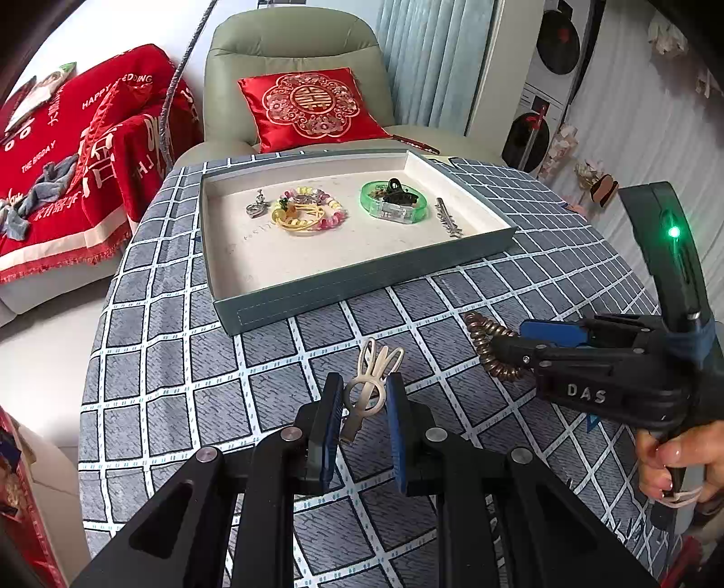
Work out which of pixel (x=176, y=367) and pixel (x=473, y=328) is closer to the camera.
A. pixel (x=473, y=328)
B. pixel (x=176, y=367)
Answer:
B
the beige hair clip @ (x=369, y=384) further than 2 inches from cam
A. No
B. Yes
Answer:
B
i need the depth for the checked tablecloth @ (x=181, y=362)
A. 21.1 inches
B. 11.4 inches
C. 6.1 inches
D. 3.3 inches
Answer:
C
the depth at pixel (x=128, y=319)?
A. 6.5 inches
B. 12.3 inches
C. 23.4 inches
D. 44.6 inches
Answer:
A
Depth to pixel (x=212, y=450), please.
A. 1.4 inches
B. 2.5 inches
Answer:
B
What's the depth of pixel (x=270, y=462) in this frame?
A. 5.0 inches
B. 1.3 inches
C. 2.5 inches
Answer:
C
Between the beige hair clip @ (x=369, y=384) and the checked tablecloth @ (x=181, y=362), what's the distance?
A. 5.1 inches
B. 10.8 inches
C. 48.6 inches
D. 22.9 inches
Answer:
A
